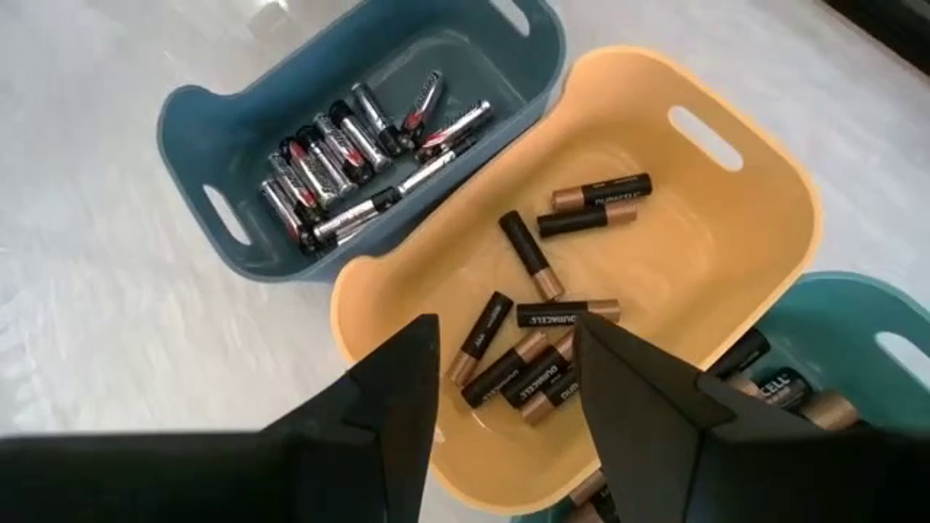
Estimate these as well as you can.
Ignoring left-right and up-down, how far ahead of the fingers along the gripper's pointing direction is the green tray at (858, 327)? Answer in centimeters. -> 4.4
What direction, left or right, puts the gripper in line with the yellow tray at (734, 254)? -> right
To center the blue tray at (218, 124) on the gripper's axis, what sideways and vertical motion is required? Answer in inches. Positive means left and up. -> 4.8, 1.5
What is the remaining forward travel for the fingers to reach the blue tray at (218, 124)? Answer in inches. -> 4.9
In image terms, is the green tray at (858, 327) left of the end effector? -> no
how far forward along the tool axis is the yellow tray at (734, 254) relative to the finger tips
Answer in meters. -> 0.081
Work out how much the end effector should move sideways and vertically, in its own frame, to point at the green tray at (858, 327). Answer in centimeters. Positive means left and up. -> -12.3, -2.2
